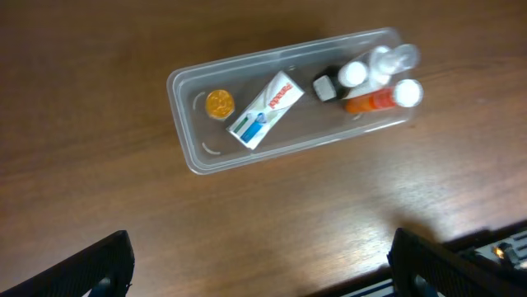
> Could you work out how the white cap at (354, 71) must move to reach the white bottle at (389, 61), in terms of the camera's left/right, up/down and forward/back?
1.7 inches right, then 0.5 inches up, then 0.2 inches back
> From this view, does the white cap at (354, 71) appear wider than 3 inches? Write 1 for yes and 0 for no.
0
